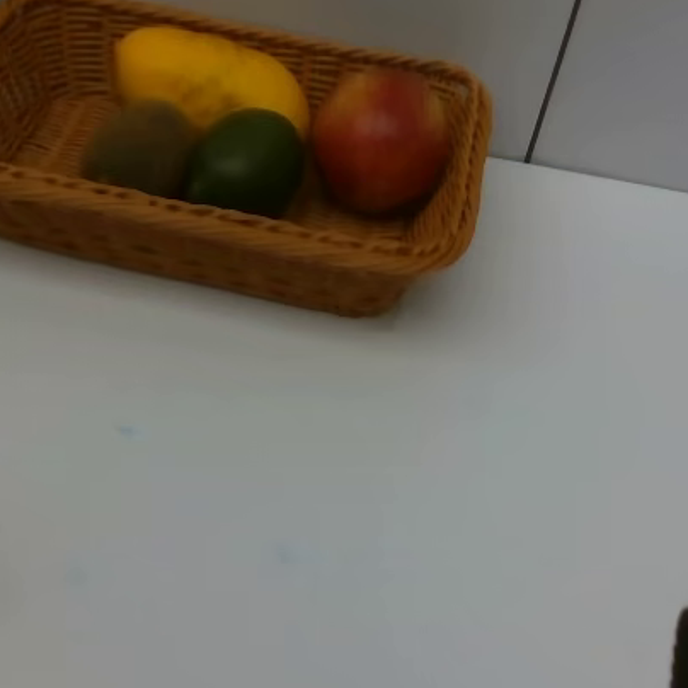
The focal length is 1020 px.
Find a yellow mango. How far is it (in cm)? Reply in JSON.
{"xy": [206, 75], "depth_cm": 60.5}
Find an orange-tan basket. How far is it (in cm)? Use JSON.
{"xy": [2, 123], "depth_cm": 60.9}
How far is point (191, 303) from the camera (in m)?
0.558
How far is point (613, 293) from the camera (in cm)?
60.0
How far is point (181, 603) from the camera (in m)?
0.431
